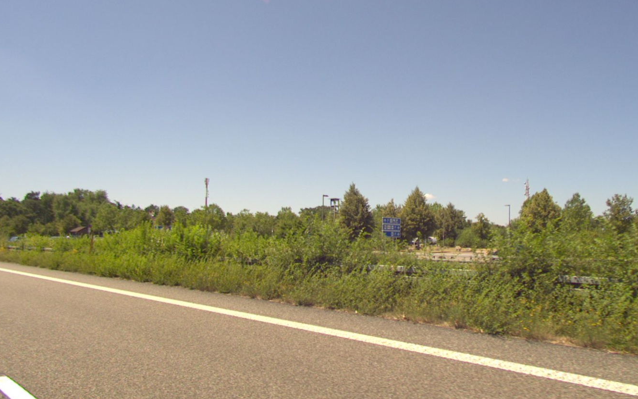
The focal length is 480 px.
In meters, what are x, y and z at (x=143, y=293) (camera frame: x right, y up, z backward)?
(-4.30, -2.27, -12.19)

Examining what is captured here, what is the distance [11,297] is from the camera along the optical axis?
471 inches

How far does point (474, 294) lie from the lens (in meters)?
7.51

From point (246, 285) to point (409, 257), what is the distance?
431 centimetres

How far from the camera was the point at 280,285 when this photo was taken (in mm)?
10634

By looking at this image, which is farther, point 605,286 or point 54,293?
point 54,293

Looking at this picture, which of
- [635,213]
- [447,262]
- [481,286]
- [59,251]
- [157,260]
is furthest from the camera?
[635,213]

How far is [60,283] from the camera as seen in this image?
14958 mm

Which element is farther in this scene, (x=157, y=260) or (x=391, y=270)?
(x=157, y=260)

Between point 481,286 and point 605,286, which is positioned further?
point 481,286

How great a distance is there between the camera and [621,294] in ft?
20.4

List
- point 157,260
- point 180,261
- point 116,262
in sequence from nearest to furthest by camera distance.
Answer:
point 180,261 → point 157,260 → point 116,262

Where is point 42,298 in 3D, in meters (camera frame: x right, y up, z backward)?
(-6.35, -2.24, -11.67)

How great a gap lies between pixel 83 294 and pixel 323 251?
6.03m

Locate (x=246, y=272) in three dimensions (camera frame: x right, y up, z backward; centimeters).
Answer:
(-187, -184, -1260)

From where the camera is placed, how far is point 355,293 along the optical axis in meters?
9.56

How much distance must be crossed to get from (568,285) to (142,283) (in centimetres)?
1177

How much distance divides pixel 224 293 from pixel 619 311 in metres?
8.38

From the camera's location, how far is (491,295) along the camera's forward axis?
25.4ft

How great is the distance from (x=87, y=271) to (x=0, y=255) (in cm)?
1364

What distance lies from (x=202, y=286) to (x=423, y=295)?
5.95 m

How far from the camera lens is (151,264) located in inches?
619

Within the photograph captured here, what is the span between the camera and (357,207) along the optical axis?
209 ft
